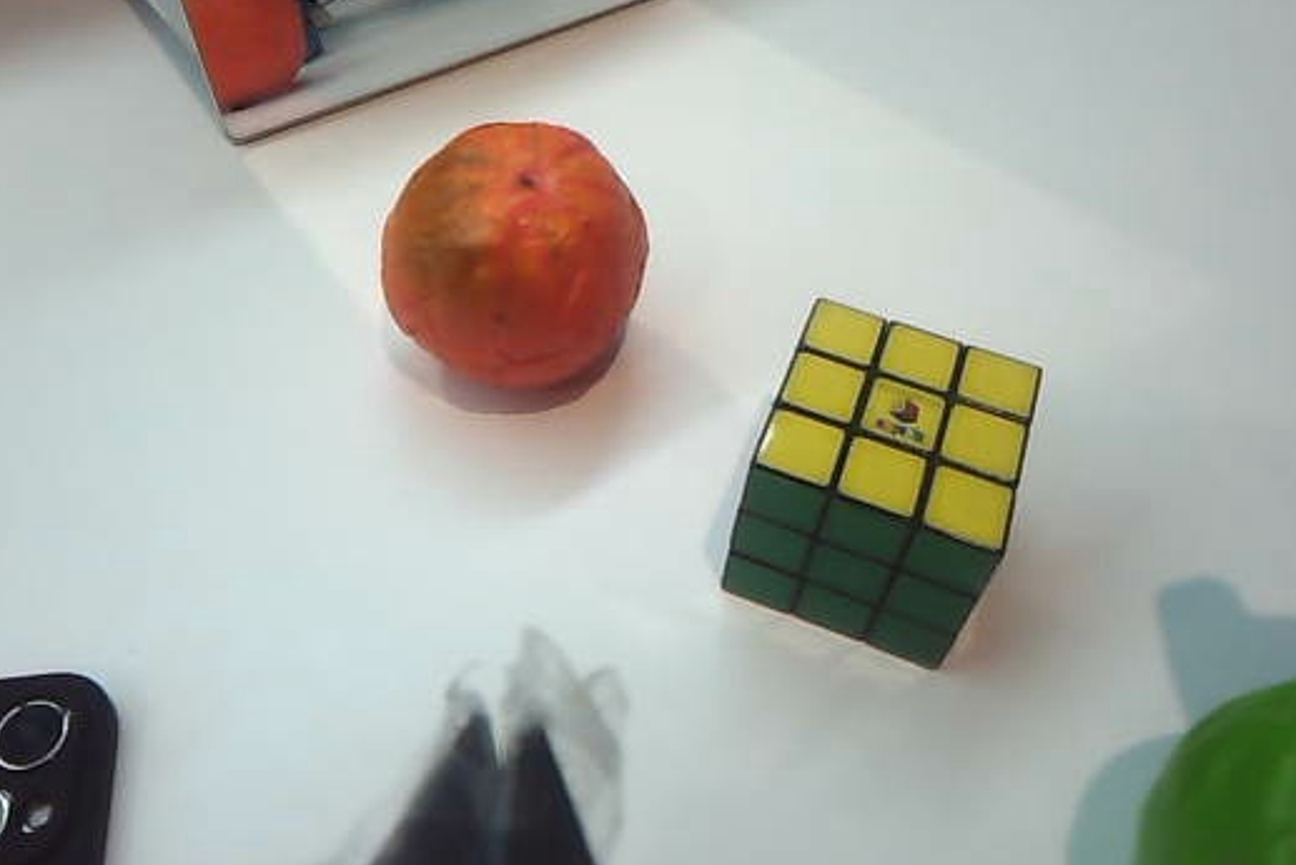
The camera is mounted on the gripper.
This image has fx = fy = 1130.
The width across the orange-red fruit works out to seven centimetres.
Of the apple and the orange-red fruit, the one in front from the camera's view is the apple.
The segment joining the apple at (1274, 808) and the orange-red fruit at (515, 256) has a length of twenty centimetres.
